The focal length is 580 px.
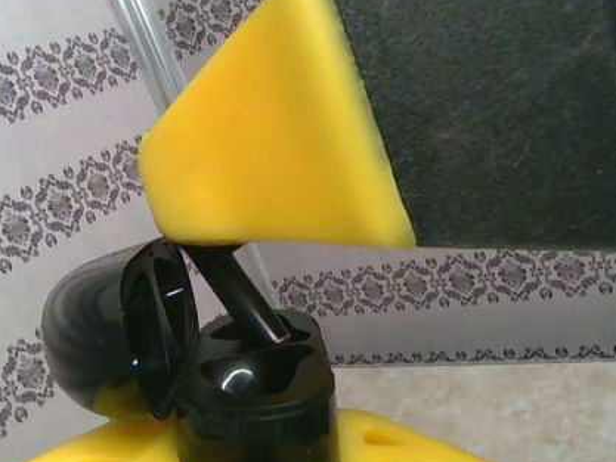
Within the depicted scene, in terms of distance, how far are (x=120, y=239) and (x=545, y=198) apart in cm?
66.3

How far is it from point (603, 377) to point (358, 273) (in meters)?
0.306

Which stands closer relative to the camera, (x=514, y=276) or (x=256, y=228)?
(x=256, y=228)

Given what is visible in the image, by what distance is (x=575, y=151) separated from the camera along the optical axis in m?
0.070

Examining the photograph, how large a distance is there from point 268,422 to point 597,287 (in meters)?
0.659

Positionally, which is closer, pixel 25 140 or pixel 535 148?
pixel 535 148

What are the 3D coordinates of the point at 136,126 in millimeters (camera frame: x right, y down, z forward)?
(-221, -135, 733)

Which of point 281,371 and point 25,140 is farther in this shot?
point 25,140

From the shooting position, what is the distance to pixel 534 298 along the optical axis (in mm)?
685

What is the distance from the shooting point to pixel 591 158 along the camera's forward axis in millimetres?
70

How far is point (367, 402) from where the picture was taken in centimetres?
67.8

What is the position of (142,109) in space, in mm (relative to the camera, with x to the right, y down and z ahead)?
(-216, -158, 744)

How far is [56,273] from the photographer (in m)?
0.606

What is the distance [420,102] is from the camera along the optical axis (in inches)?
2.64

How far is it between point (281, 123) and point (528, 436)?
557 mm

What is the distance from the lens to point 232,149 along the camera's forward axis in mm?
74

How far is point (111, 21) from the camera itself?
0.722 meters
